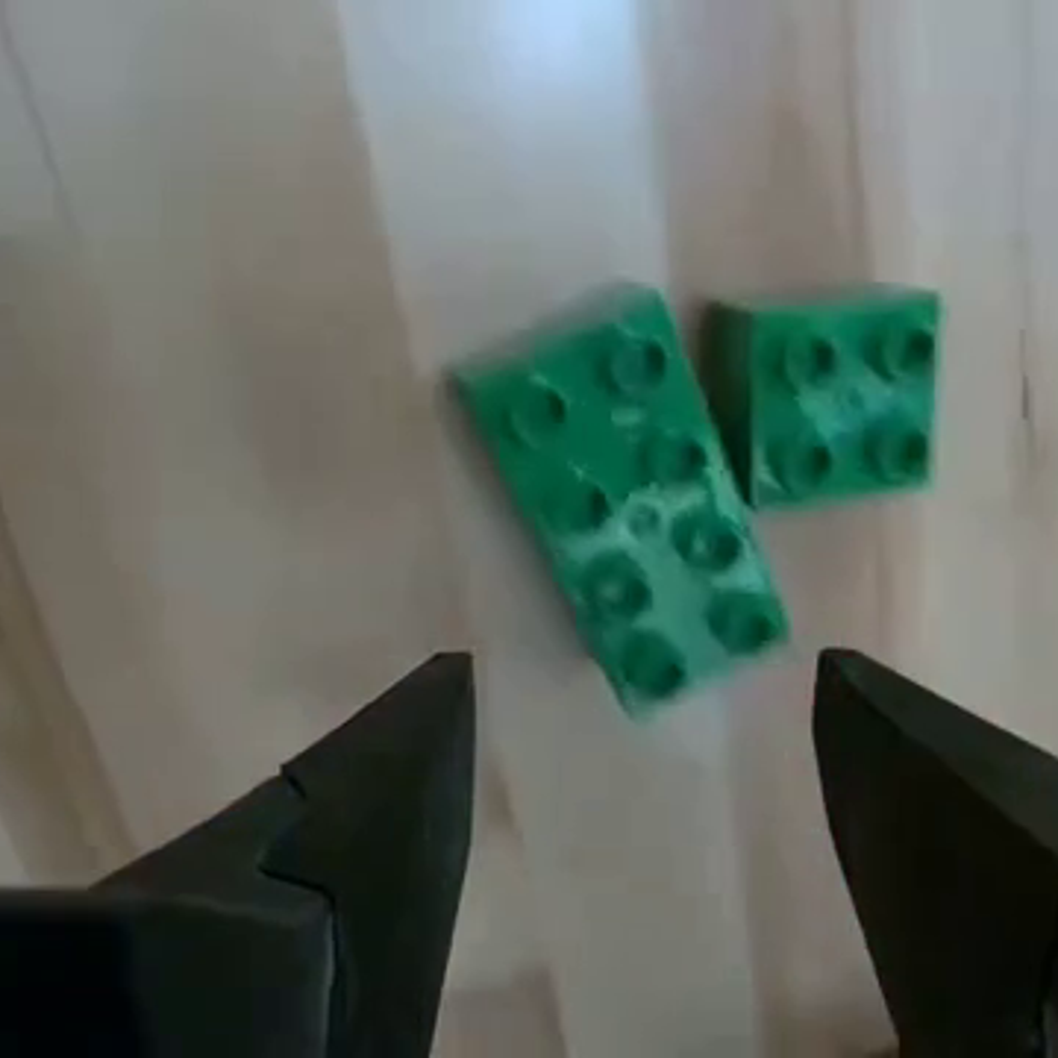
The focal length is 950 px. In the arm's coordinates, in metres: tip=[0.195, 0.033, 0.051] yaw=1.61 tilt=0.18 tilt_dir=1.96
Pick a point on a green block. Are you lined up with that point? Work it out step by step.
Green block: pixel (583, 401)
Where the gripper would land: (572, 569)
Offset right in the picture ≈ 0.001 m
Offset up in the picture ≈ 0.027 m
Picture right, in the arm's axes = (cos(yaw), sin(yaw)) = (cos(1.61), sin(1.61)) = (-0.039, 0.999)
Picture up, in the arm's axes = (-sin(yaw), cos(yaw)) = (-0.999, -0.039)
Move = offset right · picture right + offset up · picture up = 0.001 · (-0.039, 0.999) + 0.027 · (-0.999, -0.039) = (-0.027, 0.000) m
Target = tip + move = (0.195, 0.033) + (-0.027, 0.000) = (0.168, 0.033) m
Distance to move = √((-0.027)² + 0.000²) = 0.027 m
Lined up (within 0.02 m)? 0.027 ≥ 0.02, so no
